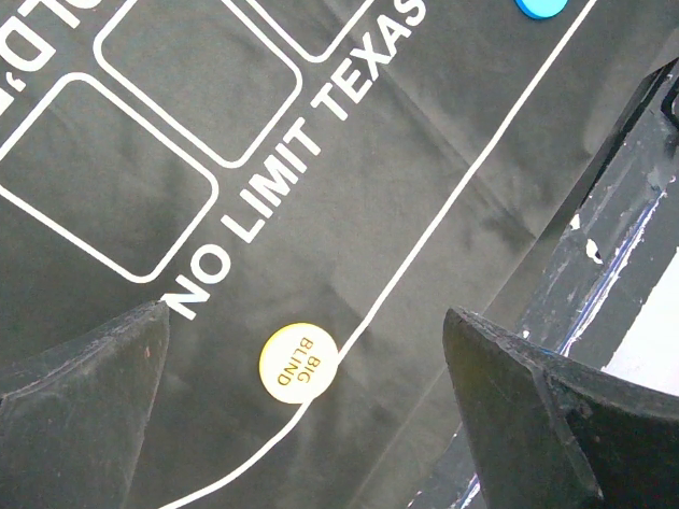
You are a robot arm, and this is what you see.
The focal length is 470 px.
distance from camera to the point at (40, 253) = 22.1 cm
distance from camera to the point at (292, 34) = 26.1 cm
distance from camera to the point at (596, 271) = 39.4 cm
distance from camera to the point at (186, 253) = 25.1 cm
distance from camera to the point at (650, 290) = 42.4 cm
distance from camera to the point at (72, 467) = 8.7 cm
